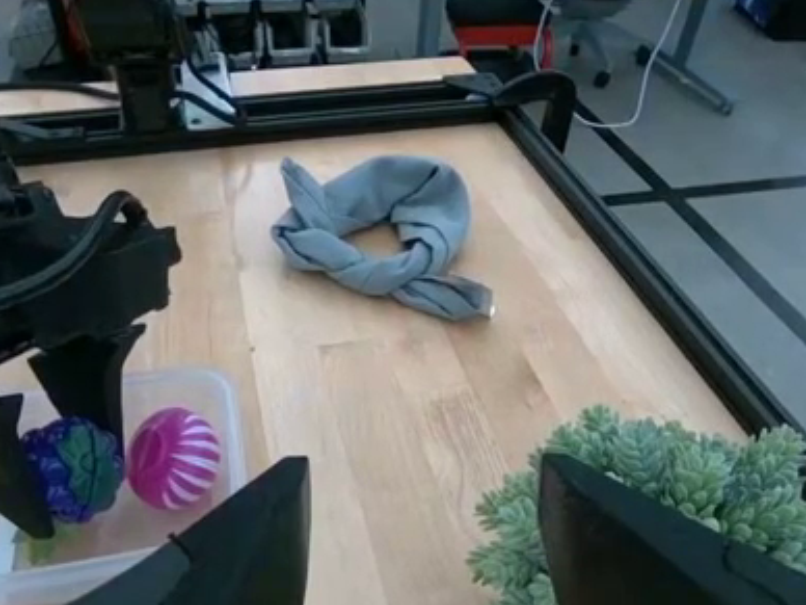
Does the spiky green plant at (726, 481) lie on the left-hand or right-hand side of the gripper?
right

Range to the spiky green plant at (726, 481) (m)? Leave out the unit.
0.237

